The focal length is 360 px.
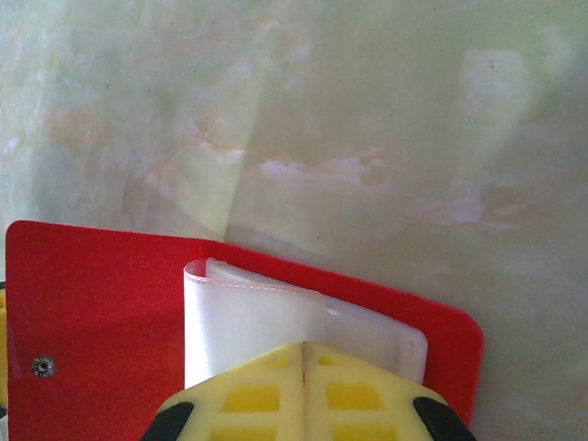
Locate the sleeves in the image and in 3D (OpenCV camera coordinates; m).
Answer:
(248, 322), at (-0.014, 0.030, 0.104)

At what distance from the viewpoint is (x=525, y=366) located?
74 mm

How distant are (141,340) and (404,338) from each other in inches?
3.56

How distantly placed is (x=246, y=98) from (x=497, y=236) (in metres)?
0.083

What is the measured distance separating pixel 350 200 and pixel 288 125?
0.100 ft

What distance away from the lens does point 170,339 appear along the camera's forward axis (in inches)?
4.91

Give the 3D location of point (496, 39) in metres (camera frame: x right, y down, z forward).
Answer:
(0.042, -0.038, 0.074)

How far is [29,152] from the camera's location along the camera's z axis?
0.224 metres

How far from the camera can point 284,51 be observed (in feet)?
0.347

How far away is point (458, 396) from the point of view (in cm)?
7.9

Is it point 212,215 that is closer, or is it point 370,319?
point 370,319

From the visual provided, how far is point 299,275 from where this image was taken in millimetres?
103

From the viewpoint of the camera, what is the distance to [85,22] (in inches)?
6.89

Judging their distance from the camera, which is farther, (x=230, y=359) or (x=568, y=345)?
(x=230, y=359)

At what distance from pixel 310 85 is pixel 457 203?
5.2 centimetres

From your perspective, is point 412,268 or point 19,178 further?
point 19,178

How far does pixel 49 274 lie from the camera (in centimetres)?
11.9

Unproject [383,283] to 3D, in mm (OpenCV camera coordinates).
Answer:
(22, 16, 91)
